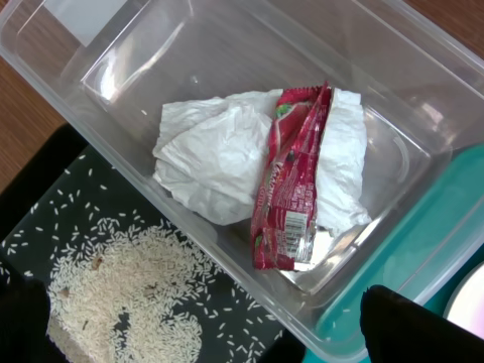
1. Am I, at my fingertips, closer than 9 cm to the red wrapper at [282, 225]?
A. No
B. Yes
A
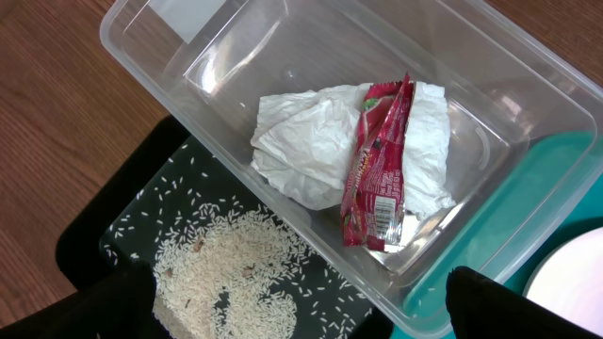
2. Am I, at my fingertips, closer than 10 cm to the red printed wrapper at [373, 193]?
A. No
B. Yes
A
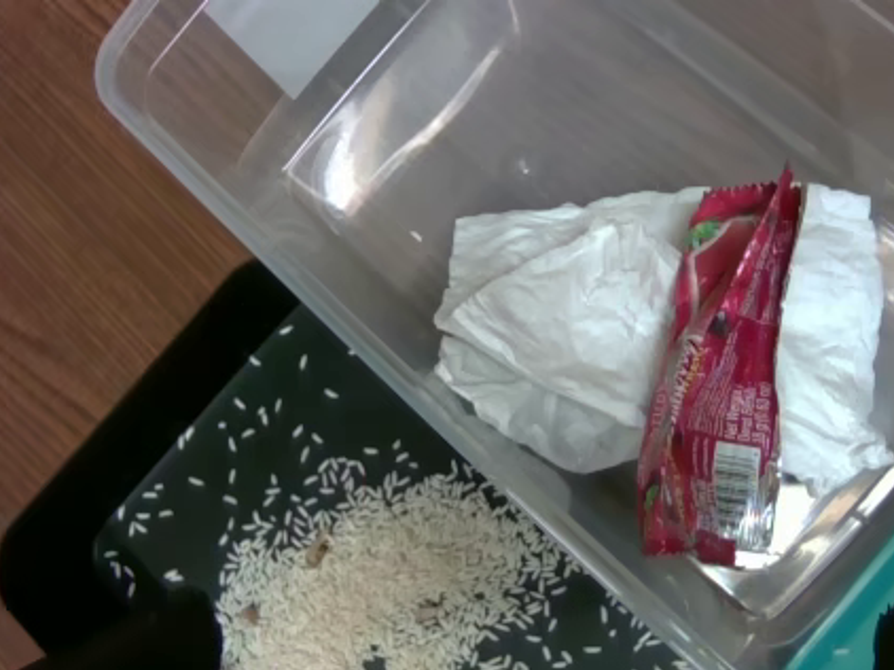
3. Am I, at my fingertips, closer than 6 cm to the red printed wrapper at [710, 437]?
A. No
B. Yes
A
